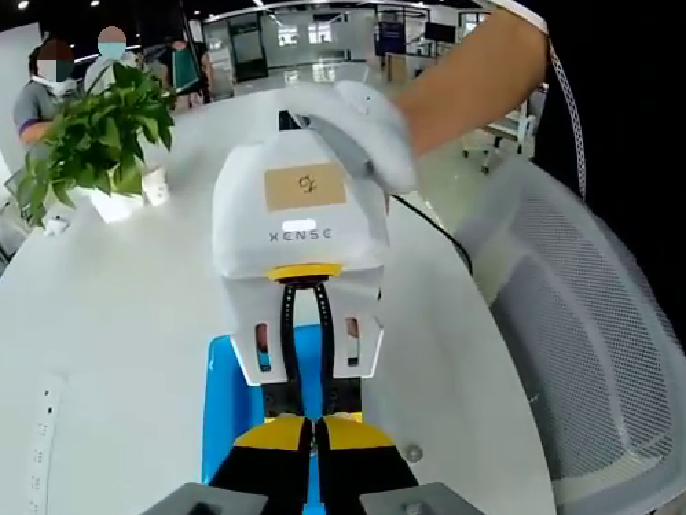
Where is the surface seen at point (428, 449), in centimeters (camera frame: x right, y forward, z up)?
(8.1, 20.9, -16.7)

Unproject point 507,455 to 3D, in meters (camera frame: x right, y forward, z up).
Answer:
(0.164, 0.194, -0.179)

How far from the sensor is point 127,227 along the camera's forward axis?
48.0 centimetres

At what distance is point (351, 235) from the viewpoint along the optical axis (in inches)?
3.63

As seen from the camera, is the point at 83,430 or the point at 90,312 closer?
the point at 83,430

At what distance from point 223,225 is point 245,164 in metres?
0.025

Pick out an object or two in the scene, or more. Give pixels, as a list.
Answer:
- mesh office chair (595, 342)

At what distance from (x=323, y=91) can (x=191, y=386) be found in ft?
0.957

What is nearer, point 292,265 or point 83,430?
point 292,265

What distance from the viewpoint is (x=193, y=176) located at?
0.616 metres

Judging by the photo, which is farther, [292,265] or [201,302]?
[201,302]

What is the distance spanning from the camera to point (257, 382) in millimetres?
143

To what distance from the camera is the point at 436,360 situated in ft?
0.905

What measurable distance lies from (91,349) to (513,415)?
523 mm

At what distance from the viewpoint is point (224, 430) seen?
0.660 feet

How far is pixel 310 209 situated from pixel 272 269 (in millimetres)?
24

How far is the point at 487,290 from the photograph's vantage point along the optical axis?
0.374 m

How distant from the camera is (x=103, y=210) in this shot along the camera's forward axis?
1.568 feet
